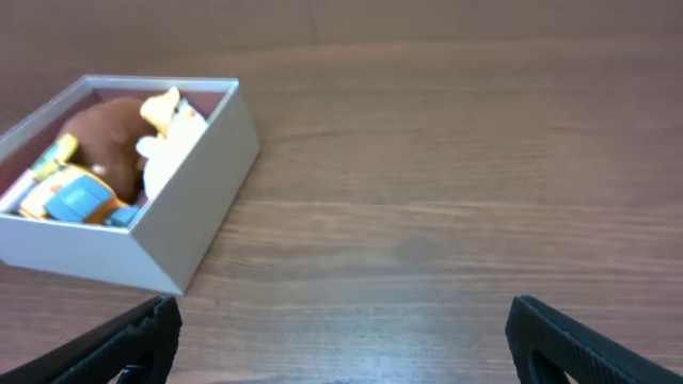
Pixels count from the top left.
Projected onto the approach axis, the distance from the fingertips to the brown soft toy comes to 0.257 m.
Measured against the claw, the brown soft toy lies left.
